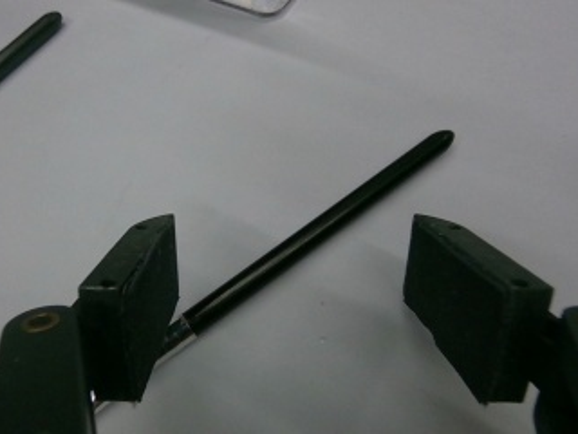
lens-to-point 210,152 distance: 13.6 cm
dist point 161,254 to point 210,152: 6.4 cm
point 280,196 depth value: 12.8 cm
